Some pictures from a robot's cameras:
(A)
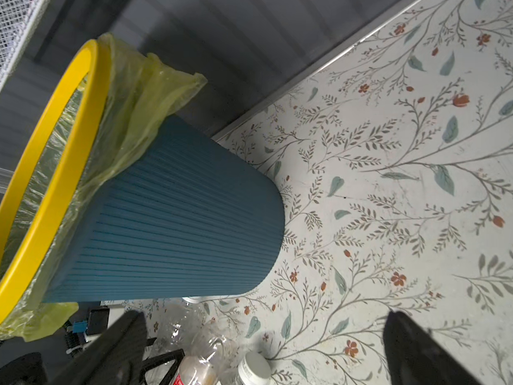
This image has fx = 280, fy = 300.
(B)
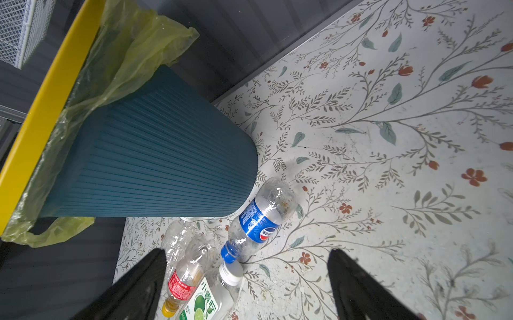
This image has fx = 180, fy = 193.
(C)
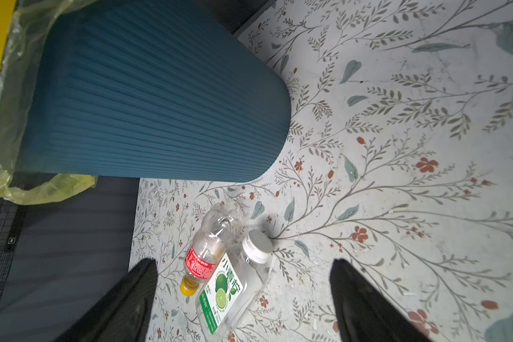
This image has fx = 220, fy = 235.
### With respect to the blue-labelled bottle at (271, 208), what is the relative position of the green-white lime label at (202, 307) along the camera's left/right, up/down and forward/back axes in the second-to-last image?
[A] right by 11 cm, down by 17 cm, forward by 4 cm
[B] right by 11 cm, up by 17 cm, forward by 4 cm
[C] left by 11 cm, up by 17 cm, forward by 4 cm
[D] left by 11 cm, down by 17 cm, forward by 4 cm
[D] left by 11 cm, down by 17 cm, forward by 4 cm

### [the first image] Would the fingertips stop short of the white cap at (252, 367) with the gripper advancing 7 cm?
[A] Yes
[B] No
[A] Yes

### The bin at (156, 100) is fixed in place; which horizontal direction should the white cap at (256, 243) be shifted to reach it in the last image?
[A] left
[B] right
[A] left

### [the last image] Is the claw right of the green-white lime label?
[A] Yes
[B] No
[A] Yes

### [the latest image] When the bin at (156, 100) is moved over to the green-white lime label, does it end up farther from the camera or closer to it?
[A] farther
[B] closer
[A] farther

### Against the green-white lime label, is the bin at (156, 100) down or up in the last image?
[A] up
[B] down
[A] up

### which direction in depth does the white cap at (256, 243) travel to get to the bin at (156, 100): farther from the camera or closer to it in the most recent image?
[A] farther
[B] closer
[B] closer

